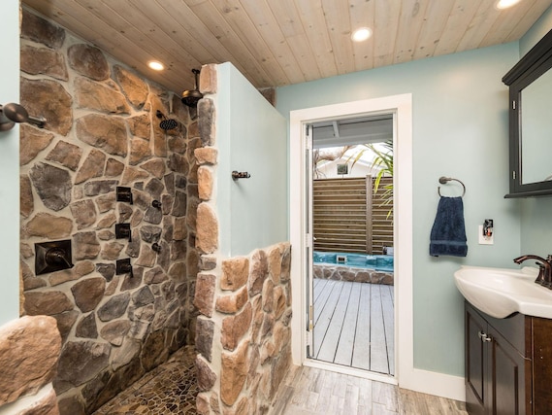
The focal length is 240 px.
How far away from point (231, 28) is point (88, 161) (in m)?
1.30

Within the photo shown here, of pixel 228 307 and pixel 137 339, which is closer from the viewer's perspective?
pixel 228 307

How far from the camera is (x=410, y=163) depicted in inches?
72.7

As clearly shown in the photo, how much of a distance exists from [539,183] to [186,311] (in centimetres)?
288

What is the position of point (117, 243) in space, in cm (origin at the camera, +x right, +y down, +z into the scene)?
(-120, 27, 186)

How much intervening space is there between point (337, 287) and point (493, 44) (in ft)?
12.0

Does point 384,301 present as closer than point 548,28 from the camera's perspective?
No

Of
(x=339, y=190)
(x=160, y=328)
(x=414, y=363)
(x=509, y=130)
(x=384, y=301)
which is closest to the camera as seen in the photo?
(x=509, y=130)

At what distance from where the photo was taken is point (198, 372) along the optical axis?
134cm

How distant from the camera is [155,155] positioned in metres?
2.17

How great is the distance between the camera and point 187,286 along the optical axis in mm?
2492

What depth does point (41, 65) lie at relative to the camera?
1.45m

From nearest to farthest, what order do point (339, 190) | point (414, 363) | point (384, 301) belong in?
1. point (414, 363)
2. point (384, 301)
3. point (339, 190)

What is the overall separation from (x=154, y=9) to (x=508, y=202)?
2534 millimetres

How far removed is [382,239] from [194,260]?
3920 millimetres

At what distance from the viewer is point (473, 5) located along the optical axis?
1.32 metres

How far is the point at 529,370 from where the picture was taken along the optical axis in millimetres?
1019

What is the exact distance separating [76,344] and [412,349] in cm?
238

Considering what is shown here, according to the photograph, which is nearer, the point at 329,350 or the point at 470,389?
the point at 470,389

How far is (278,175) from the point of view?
6.68 ft

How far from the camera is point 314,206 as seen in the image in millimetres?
5644

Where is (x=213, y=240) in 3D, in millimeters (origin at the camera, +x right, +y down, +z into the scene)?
(-340, 180, 1334)

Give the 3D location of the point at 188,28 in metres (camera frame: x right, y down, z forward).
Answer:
(-0.54, -1.10, 1.51)
